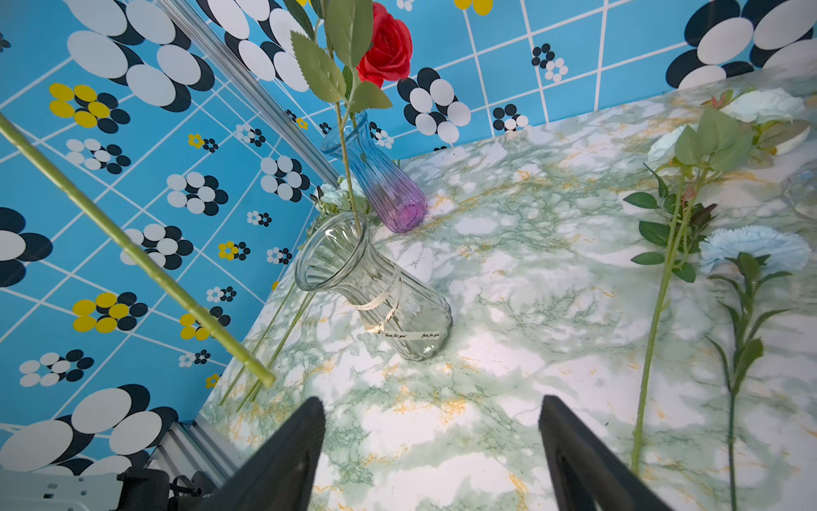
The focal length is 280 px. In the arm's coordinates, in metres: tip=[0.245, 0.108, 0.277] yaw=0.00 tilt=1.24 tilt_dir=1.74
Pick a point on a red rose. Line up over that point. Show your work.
Red rose: at (387, 59)
Going straight down, the gripper lands at: (554, 489)
Offset right in the image ≈ -0.040 m
Offset up in the image ≈ 0.340 m
Image right, in the arm's axes = (cos(yaw), sin(yaw)) = (cos(0.00), sin(0.00)) = (1.000, 0.000)
Image up, in the arm's axes = (-sin(yaw), cos(yaw)) = (0.000, 1.000)
Move = offset right · image right + offset up · image up = -0.040 · (1.000, 0.000) + 0.340 · (0.000, 1.000) = (-0.040, 0.340) m
Target = tip + move = (0.245, 0.108) + (-0.040, 0.340) = (0.205, 0.448) m
Distance to move = √((-0.040)² + 0.340²) = 0.342 m
Lined up before the move (within 0.02 m)? 0.342 ≥ 0.02, so no
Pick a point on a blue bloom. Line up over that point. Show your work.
Blue bloom: at (755, 240)
Going straight down, the gripper lands at: (554, 489)
Offset right in the image ≈ 0.234 m
Offset up in the image ≈ 0.159 m
Image right, in the arm's axes = (cos(yaw), sin(yaw)) = (cos(0.00), sin(0.00)) = (1.000, 0.000)
Image up, in the arm's axes = (-sin(yaw), cos(yaw)) = (0.000, 1.000)
Move = offset right · image right + offset up · image up = 0.234 · (1.000, 0.000) + 0.159 · (0.000, 1.000) = (0.234, 0.159) m
Target = tip + move = (0.245, 0.108) + (0.234, 0.159) = (0.479, 0.267) m
Distance to move = √(0.234² + 0.159²) = 0.283 m
Lined up before the move (within 0.02 m)? 0.283 ≥ 0.02, so no
